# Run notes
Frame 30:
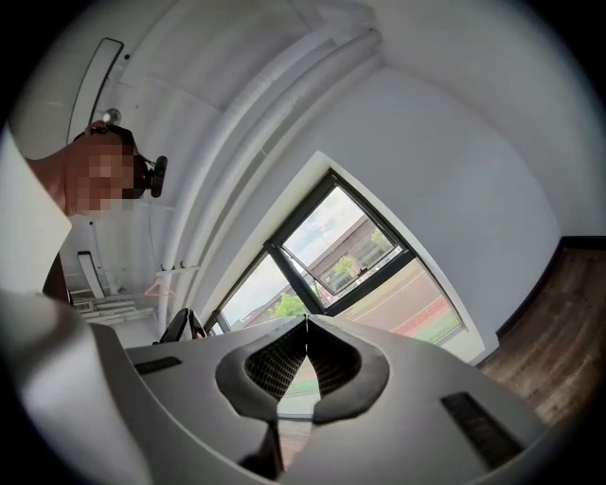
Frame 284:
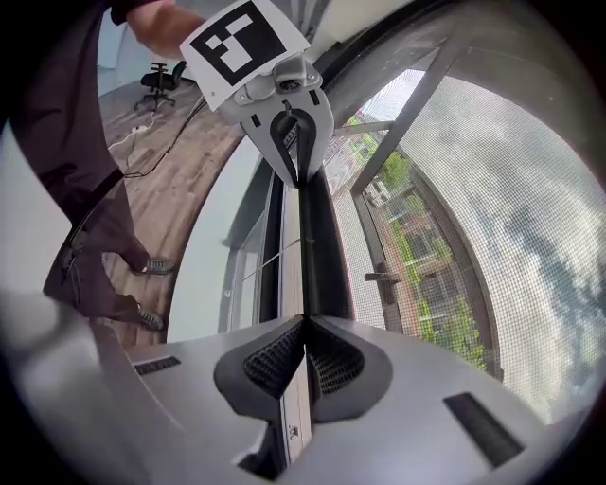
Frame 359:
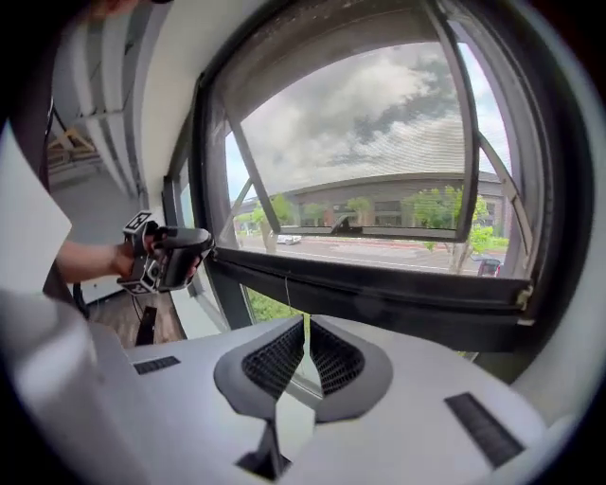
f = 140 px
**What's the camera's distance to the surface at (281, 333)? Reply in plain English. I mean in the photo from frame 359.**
Looking through the camera, the surface at (281, 333) is about 7.8 centimeters away.

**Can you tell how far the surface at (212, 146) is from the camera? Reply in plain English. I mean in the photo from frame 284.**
The depth at the surface at (212, 146) is 145.9 centimeters.

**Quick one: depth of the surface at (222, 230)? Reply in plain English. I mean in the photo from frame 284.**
The surface at (222, 230) lies at roughly 107.2 centimeters from the camera.

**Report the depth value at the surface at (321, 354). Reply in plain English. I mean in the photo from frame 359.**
The camera is separated from the surface at (321, 354) by 8.5 centimeters.

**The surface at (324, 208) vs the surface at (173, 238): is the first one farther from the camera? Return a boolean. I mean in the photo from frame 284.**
false

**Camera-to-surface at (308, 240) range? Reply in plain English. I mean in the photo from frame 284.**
The camera's distance to the surface at (308, 240) comes out to 14.0 centimeters.

